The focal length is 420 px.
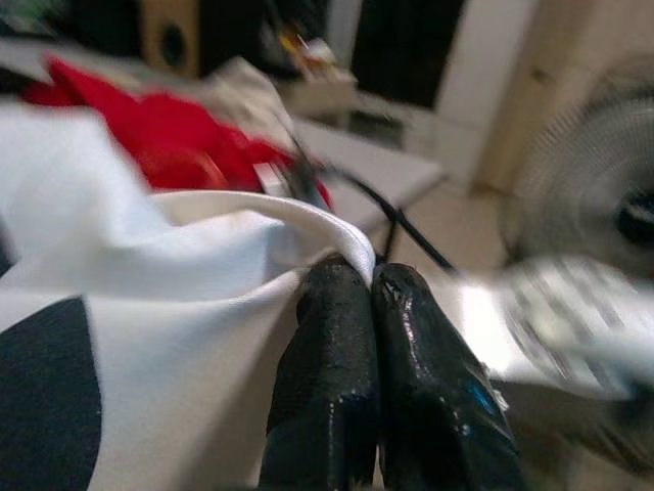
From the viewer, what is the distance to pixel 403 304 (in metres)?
0.071

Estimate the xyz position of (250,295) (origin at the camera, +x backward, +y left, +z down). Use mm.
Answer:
(-90, 17, 11)

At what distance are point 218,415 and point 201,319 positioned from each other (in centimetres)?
1.9

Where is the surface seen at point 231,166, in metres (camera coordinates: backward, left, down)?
(-0.448, 0.106, -0.083)

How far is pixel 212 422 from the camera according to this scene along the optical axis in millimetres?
82

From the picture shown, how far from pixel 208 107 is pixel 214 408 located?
58.8 cm

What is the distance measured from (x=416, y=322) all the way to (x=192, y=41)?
41.80 inches

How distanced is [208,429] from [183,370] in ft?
0.041

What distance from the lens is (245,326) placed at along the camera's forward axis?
0.089 meters

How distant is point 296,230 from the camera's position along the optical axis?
0.101 meters

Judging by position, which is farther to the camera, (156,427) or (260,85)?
(260,85)

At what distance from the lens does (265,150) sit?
50.2cm

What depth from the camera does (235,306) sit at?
89mm

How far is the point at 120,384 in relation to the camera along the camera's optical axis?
0.262 ft

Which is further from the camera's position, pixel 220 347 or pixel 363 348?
pixel 220 347

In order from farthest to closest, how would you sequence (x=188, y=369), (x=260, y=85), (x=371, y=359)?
(x=260, y=85)
(x=188, y=369)
(x=371, y=359)

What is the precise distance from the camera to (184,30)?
958 millimetres

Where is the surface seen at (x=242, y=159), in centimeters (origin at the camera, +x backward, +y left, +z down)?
(-47.8, 10.0, -9.7)

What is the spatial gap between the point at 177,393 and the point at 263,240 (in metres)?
0.040

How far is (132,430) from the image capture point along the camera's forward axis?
7.9 cm

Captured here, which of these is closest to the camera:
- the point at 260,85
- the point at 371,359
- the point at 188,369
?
the point at 371,359
